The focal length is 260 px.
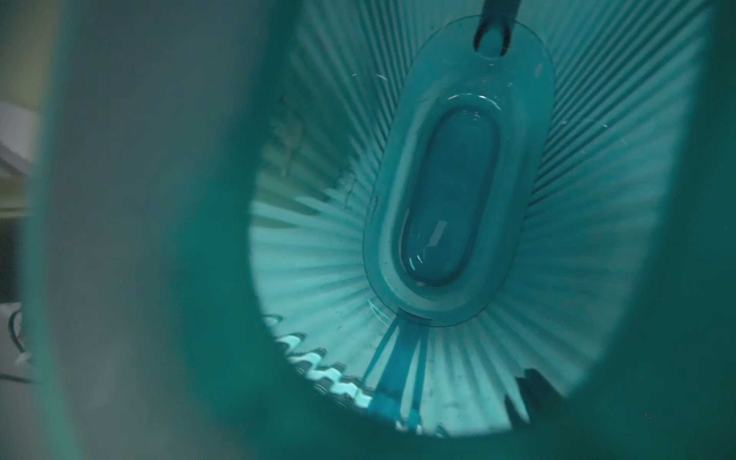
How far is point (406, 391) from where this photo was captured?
0.154m

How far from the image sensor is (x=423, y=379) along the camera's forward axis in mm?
159
